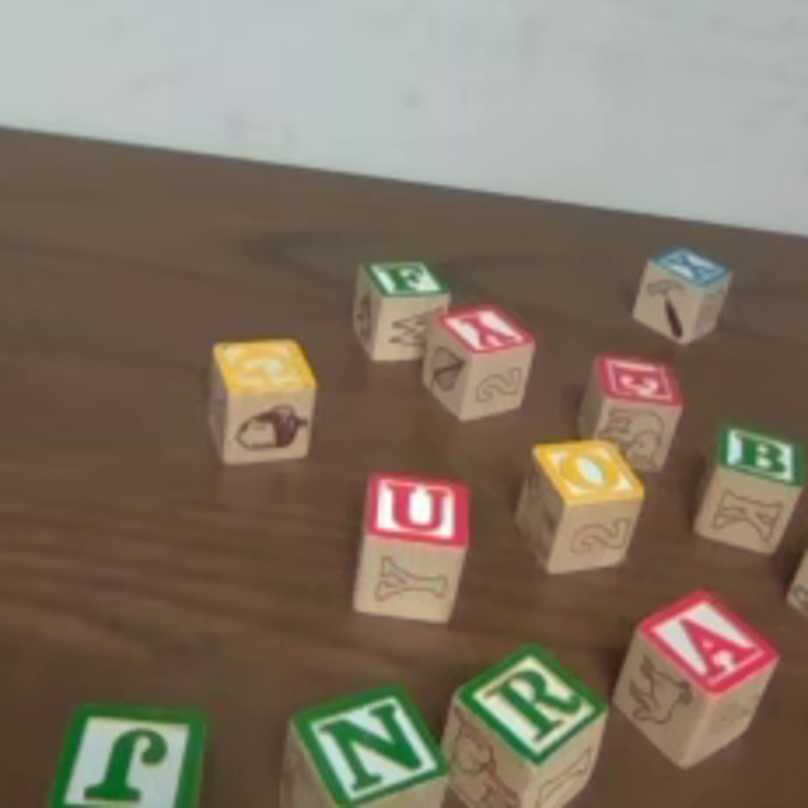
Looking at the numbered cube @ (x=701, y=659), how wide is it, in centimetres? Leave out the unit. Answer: 4.0
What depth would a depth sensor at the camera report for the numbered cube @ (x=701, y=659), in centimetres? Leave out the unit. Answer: 30.4
